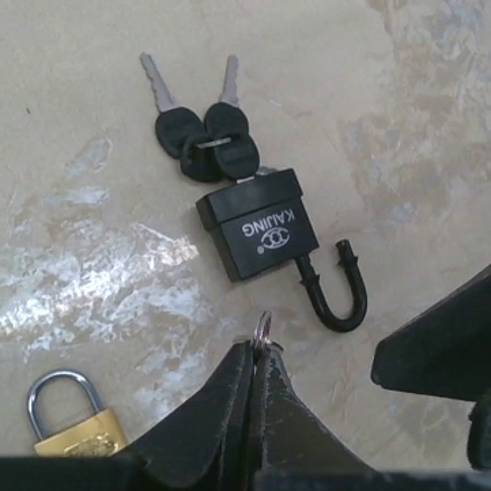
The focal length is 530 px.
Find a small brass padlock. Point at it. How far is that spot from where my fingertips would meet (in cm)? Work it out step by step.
Where the fingertips would meet: at (255, 364), depth: about 14.8 cm
Small brass padlock: at (99, 435), depth: about 24.1 cm
Forward = object depth - fingertip depth = 24.1 - 14.8 = 9.3 cm
Right of the fingertips: about -7.6 cm
Down from the fingertips: about 4.8 cm
Straight-line distance = sqrt(forward^2 + right^2 + down^2) = sqrt(9.3^2 + (-7.6)^2 + 4.8^2) = 12.9 cm
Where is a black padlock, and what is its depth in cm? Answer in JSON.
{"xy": [256, 221], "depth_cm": 27.9}
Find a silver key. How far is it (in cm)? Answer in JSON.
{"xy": [165, 102], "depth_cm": 29.5}
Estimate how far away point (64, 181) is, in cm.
26.6
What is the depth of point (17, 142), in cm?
25.9
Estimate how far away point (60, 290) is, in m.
0.255
